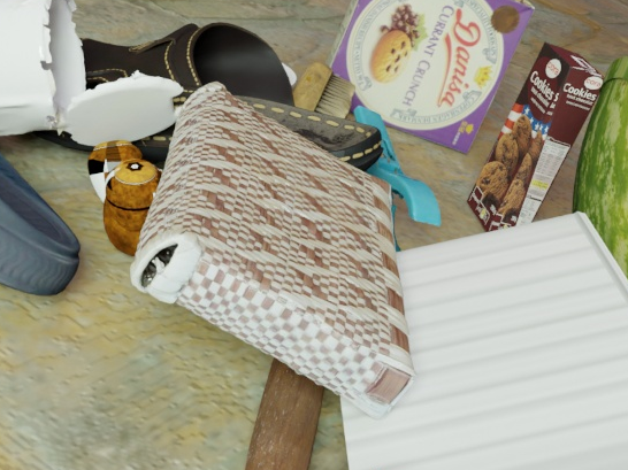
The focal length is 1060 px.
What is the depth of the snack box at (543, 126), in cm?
79.5
